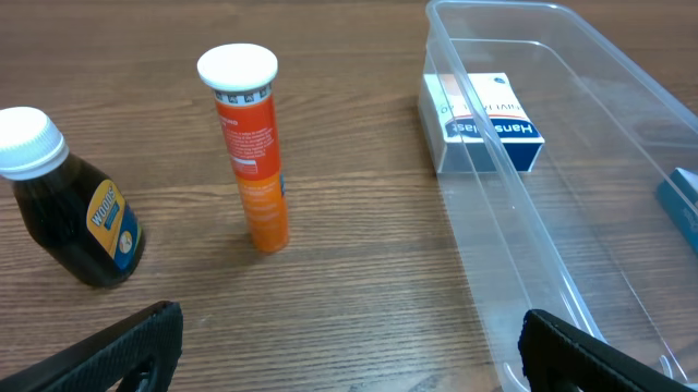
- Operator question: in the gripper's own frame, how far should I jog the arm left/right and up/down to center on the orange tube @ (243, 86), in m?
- Aligning the claw with the orange tube @ (243, 86) in the gripper frame takes 0.043 m left and 0.049 m up.
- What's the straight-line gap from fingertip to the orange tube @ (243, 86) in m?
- Measured at the fingertips, my distance to the orange tube is 0.103 m.
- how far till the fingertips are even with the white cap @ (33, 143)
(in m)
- Along where the gripper points, the separation between its tips and the white cap @ (33, 143) is 0.079 m.
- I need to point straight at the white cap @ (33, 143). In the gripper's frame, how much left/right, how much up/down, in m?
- The alignment correction needed for the white cap @ (33, 143) in the tool frame is 0.140 m left and 0.025 m up.
